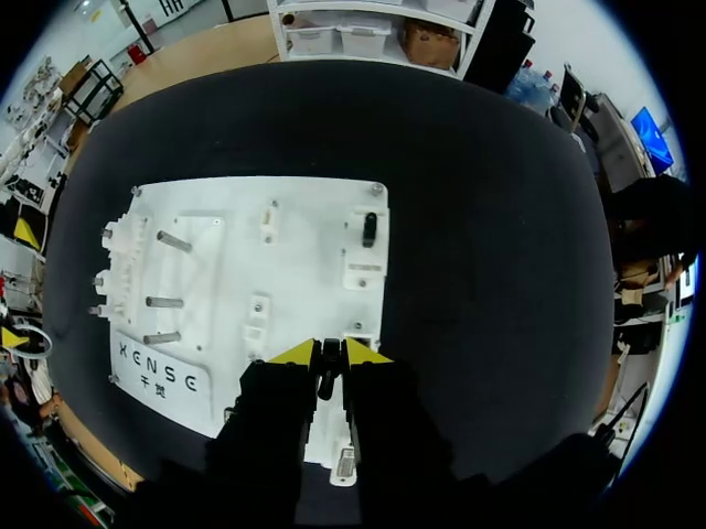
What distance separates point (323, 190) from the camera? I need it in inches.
7.6 inches

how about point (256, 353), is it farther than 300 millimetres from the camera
no

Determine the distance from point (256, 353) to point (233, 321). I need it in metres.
0.032 metres

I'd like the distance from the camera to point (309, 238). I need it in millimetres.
184 millimetres

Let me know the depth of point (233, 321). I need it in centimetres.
17.0 centimetres

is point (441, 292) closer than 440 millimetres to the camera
yes

